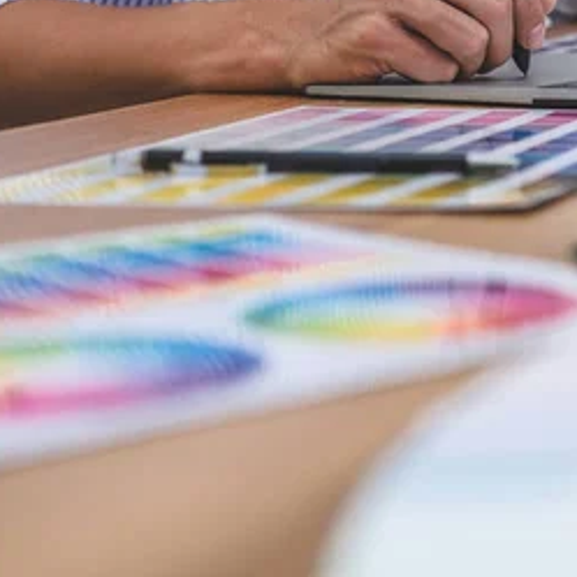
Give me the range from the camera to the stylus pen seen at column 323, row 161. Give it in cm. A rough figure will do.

112 cm.

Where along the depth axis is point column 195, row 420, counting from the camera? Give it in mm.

845 mm.

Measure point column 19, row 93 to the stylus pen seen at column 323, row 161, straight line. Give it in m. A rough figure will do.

0.43 m.

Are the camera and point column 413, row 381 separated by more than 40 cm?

Yes.

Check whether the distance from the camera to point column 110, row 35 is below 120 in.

Yes.

